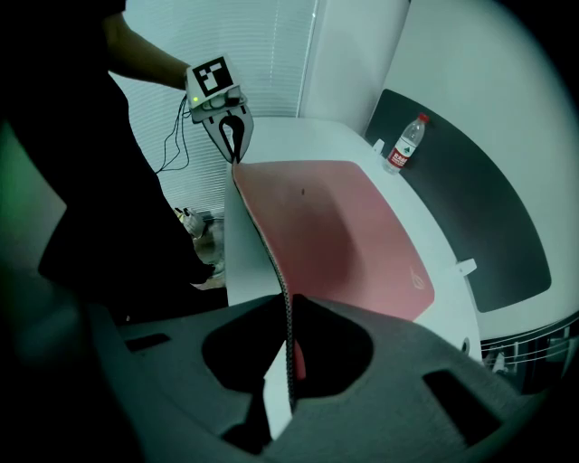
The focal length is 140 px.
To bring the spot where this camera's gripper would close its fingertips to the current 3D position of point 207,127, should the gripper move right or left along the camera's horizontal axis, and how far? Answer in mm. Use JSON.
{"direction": "left", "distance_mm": 141}

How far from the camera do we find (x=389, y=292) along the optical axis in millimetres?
208

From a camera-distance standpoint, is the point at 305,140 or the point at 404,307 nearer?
the point at 404,307

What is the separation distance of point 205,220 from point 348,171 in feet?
4.65

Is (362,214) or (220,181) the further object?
(220,181)

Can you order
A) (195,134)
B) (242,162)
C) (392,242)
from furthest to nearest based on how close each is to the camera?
1. (195,134)
2. (242,162)
3. (392,242)

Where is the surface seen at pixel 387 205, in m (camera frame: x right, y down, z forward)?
(0.268, -0.061, 0.323)

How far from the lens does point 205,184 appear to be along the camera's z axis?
3.188 feet

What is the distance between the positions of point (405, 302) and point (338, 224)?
0.687 feet

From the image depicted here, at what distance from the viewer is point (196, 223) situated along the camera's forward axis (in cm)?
113.0

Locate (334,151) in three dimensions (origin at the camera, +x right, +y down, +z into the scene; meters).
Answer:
(0.163, -0.276, 0.444)

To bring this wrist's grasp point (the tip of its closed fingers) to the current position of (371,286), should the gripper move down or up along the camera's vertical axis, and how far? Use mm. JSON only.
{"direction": "down", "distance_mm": 51}

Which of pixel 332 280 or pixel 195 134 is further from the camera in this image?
pixel 195 134

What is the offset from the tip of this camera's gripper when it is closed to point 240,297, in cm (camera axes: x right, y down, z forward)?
(-6.7, 5.4, 8.3)

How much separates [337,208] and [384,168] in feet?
1.09

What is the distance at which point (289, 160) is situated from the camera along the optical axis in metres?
0.38

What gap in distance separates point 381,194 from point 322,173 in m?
0.18

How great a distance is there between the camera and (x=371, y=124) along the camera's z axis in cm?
47.9

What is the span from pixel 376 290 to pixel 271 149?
464 mm

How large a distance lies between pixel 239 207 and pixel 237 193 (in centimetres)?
3.9

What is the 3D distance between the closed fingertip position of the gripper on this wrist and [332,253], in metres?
0.16

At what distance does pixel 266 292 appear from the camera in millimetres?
198

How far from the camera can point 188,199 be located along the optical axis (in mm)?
1036

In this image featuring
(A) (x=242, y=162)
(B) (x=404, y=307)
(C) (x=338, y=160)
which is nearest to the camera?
(B) (x=404, y=307)

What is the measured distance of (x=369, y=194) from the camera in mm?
332

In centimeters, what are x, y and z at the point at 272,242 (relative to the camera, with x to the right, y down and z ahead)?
(-2.8, 2.6, 23.6)

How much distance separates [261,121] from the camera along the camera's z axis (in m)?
0.55
